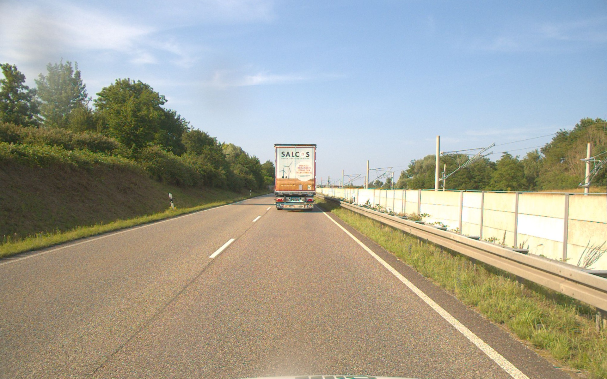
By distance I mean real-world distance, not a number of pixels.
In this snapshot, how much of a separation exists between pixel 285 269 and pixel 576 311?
4940 mm

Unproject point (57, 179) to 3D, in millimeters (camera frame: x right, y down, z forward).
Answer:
(-11701, -320, 23828)

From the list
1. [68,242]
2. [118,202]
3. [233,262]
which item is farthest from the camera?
[118,202]

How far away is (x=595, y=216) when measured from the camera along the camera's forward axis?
66.4 ft

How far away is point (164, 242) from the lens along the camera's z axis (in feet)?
44.3

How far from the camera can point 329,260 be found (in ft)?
35.7

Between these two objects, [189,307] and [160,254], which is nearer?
[189,307]

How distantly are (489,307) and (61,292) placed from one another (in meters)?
5.68

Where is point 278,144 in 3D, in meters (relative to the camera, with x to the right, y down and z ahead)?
(-1.86, -2.42, 31.03)

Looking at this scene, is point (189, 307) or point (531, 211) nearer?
point (189, 307)

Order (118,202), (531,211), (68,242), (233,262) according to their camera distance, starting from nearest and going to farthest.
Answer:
(233,262)
(68,242)
(531,211)
(118,202)

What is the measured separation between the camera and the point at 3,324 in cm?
553

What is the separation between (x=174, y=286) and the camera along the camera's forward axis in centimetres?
769

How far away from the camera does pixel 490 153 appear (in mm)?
44425

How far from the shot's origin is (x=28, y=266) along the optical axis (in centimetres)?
933

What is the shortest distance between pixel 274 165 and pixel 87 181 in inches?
407

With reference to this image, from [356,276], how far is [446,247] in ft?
10.8

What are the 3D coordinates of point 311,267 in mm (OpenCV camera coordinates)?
(51, 1477, 9769)

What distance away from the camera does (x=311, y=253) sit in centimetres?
1161

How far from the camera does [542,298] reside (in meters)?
7.12

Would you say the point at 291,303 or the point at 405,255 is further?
the point at 405,255

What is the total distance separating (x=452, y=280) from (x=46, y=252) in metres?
8.60

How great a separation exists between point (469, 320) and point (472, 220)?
29573 millimetres
